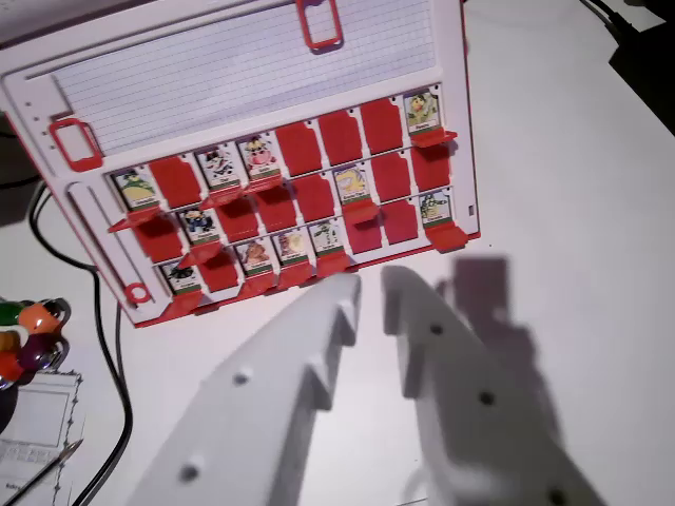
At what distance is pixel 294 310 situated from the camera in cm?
8.4

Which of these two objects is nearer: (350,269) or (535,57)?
(350,269)

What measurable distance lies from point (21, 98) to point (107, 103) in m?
0.05

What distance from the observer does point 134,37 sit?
9.01 inches

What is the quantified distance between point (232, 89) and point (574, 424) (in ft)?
1.12

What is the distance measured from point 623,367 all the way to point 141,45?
0.41m

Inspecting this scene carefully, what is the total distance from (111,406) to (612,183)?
47.1cm

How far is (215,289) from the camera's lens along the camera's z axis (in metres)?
0.31

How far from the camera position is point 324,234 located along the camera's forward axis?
0.30 m

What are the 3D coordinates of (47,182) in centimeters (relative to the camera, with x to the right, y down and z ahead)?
(-20.6, -4.0, 25.9)

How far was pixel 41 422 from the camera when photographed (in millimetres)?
305

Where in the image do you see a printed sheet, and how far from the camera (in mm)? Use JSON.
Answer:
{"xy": [37, 427], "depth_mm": 303}

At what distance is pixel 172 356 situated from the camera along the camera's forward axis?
314mm

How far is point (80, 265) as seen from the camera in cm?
34.8

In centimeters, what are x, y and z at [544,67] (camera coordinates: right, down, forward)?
(20.8, -17.4, 37.1)

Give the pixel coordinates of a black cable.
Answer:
[105,348]

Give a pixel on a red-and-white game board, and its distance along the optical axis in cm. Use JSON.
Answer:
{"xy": [258, 158], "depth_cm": 26.9}

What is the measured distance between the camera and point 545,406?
0.903 ft

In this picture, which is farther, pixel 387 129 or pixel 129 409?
pixel 129 409

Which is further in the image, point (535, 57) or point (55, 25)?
point (535, 57)
